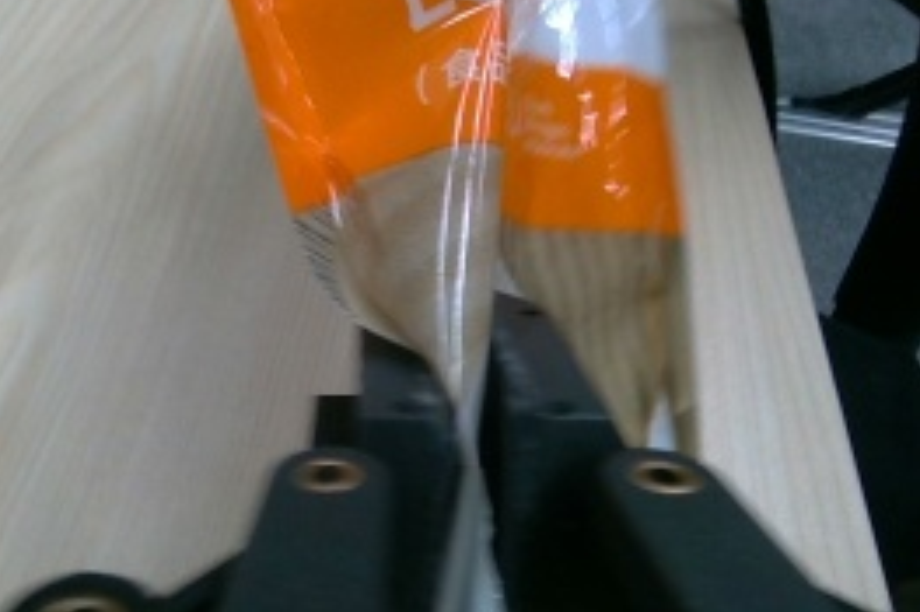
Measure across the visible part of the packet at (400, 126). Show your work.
True span ≈ 3.3 cm
Endpoints: (278, 161), (500, 98)
Apparent span = √((500 − 278)² + (161 − 98)²) = 231 px
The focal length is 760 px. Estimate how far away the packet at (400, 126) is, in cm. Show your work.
Depth = focal length × true span ÷ apparent span = 760 × 3.3 ÷ 231 = 10.9 cm
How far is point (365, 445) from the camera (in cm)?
8.2
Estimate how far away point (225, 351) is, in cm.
21.0
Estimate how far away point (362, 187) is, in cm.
10.8
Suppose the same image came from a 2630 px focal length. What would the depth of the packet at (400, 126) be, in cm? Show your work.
Depth = focal length × true span ÷ apparent span = 2630 × 3.3 ÷ 231 = 37.6 cm
